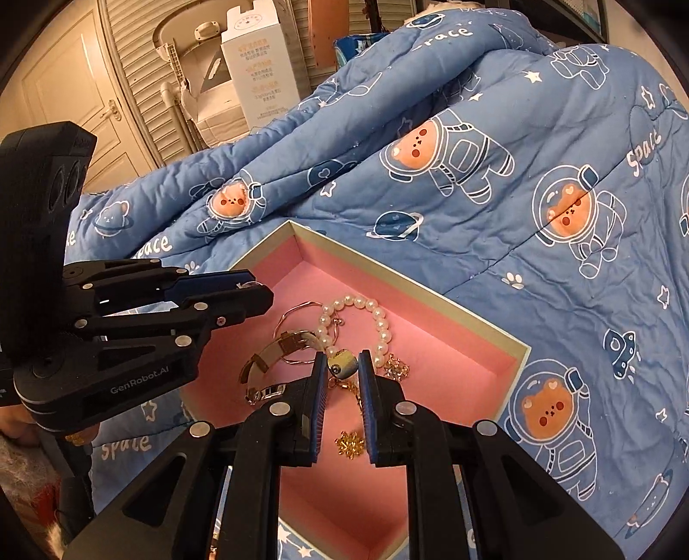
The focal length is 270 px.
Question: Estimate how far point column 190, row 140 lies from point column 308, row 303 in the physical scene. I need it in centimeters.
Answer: 117.3cm

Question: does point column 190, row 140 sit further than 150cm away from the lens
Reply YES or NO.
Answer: NO

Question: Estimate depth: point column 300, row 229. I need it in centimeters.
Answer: 20.6cm

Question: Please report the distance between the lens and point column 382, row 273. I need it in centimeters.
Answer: 17.2cm

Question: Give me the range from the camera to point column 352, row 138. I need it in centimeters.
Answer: 22.1cm

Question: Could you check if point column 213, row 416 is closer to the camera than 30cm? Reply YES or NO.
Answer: YES

